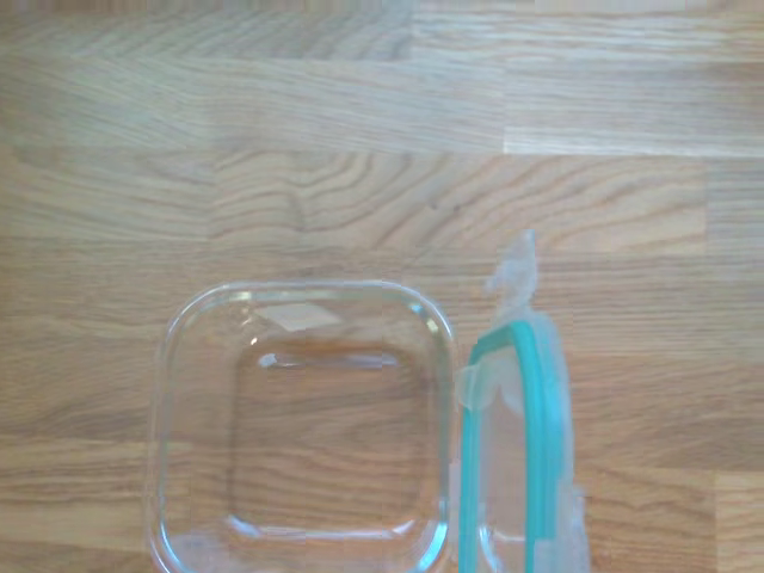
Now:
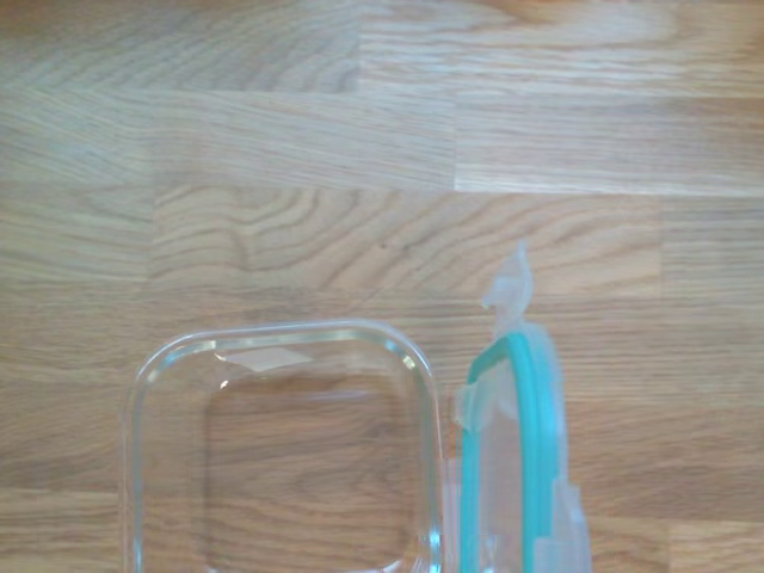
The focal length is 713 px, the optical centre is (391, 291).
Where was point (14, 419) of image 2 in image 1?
[84, 369]
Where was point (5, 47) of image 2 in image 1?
[72, 19]
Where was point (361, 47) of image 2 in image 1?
[414, 16]
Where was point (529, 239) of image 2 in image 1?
[576, 199]
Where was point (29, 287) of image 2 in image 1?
[97, 245]
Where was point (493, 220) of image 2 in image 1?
[541, 181]
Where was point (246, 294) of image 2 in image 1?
[303, 252]
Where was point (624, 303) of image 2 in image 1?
[670, 261]
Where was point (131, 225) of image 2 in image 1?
[194, 187]
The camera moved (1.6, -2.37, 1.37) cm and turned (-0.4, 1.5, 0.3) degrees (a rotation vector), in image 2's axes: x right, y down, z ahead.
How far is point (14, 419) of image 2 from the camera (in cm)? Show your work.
Same point in image 1: (84, 369)
Lens distortion: small
Without the rotation = (84, 369) rotated by (0.4, -1.5, -0.3) degrees = (62, 367)
Shift in y = 367 - 419 = -52 px
Pixels from centre = 367 - 291 = 76 px
Depth = (focal length * move down - pixels from centre * move ahead) / shift = (713 * (-2.37) - 76 * 1.37) / (-52) = (-1689.81 - 104.12) / (-52) = -1793.93 / (-52) = 34.5 cm
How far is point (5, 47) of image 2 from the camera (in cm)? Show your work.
Same point in image 1: (72, 19)
Lens distortion: small
Without the rotation = (72, 19) rotated by (0.4, -1.5, -0.3) degrees = (47, 12)
Shift in x = 47 - 5 = 42 px
Pixels from centre = 47 - 391 = -344 px
Depth = (focal length * move right - pixels from centre * move ahead) / shift = (713 * 1.6 - (-344) * 1.37) / 42 = (1140.8 - (-471.28)) / 42 = 1612.08 / 42 = 38.4 cm
